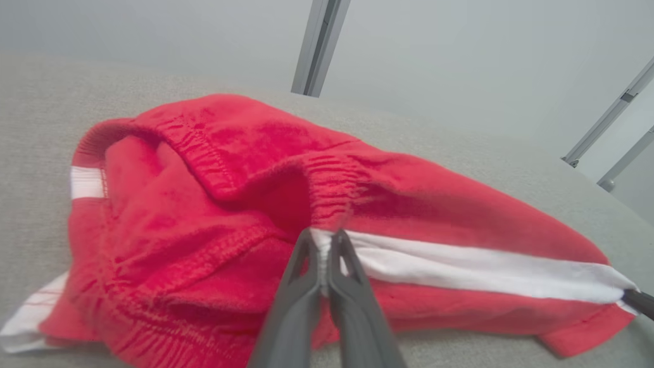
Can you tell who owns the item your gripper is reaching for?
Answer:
No, the photo can't show that.
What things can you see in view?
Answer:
Red and white garment, gripper fingers, grey surface, metal posts, pale panels, dark tip at right.
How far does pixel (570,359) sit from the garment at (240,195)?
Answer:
0.220 metres
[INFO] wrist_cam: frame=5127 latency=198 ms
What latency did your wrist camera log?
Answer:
The logged latency was 198 ms.
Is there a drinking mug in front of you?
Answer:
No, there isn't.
